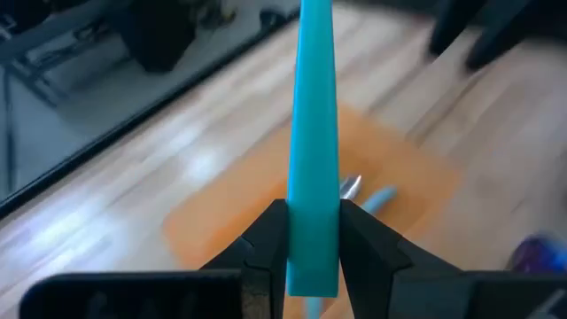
- direct distance the teal-handled spoon seen at (314,116)–the surface at (93,102) (meters): 3.0
- measured depth of the surface at (36,63) (meters): 2.8
- the surface at (69,160) → the surface at (14,100) length (meters): 3.5
- the teal-handled spoon seen at (314,116) z-depth (meters): 0.1
- depth gap the surface at (93,102) vs the surface at (69,160) (meters): 2.0
- distance camera to the surface at (14,100) (meters): 2.9
